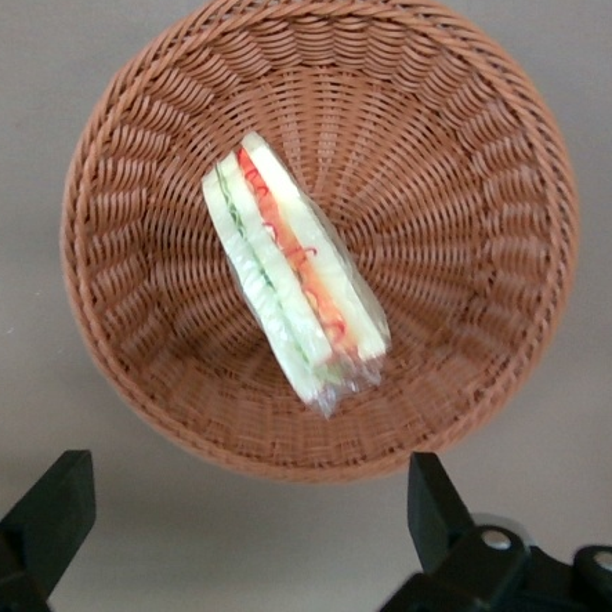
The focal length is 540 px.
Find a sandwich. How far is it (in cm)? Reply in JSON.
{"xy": [292, 274], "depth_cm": 26.6}
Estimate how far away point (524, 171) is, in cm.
30.2
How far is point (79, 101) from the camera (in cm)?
32.8
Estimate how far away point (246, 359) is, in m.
0.37
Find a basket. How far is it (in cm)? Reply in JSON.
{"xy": [471, 156], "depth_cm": 32.7}
